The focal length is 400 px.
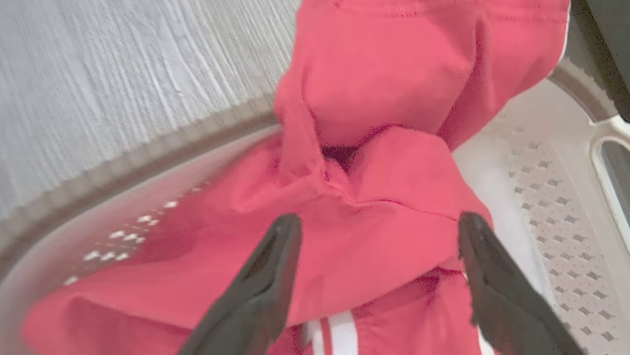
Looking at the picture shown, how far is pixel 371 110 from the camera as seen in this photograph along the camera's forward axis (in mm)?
159

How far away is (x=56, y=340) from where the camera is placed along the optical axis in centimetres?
15.1

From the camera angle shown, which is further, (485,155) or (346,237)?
(485,155)

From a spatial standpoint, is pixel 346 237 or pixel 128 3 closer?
pixel 346 237

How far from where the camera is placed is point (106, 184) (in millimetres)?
144

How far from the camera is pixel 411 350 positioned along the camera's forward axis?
0.517ft

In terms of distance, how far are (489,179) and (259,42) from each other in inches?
7.92

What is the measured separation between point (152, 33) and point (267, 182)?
0.202 metres

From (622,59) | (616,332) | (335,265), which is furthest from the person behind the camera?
(622,59)

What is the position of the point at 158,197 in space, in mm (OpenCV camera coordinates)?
(-59, 8, 165)

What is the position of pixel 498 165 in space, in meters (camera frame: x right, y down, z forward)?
(0.120, -0.008, 0.243)

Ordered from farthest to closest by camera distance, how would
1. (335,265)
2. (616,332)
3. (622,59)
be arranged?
(622,59), (616,332), (335,265)

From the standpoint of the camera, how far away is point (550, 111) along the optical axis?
0.188 m

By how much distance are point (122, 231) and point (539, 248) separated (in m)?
0.239

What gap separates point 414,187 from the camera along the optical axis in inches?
5.88

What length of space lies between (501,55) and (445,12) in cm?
3.1

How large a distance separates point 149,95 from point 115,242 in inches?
6.23

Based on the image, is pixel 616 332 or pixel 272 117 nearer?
pixel 272 117

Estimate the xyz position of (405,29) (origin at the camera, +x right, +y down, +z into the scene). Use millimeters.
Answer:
(36, -60, 156)

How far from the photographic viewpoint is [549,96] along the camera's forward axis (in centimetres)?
18.3

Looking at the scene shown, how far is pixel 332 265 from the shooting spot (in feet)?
0.499

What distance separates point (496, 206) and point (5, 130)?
32.8 cm

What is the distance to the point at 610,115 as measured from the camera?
0.167m
